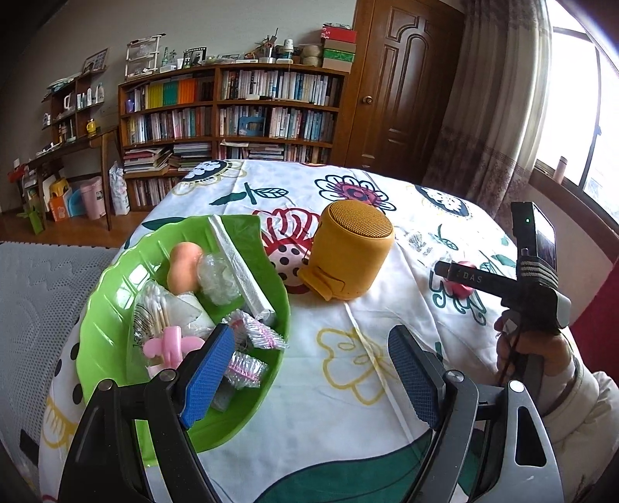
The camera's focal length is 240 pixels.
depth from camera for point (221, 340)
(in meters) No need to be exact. 0.10 m
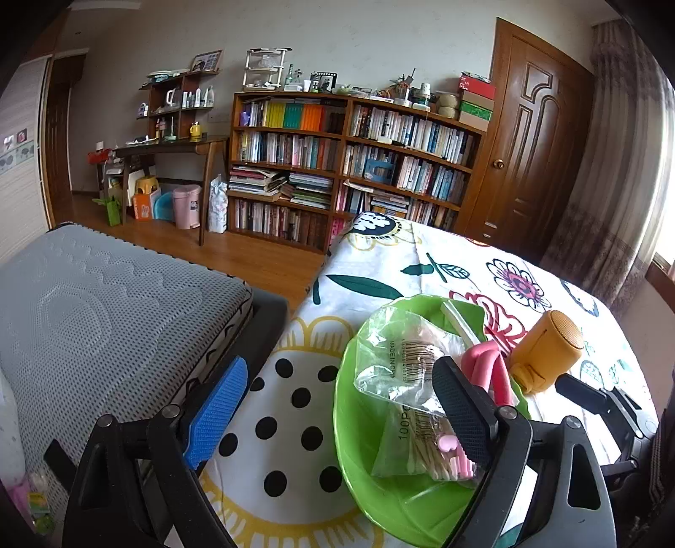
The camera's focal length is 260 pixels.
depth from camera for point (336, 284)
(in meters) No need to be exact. 0.33 m
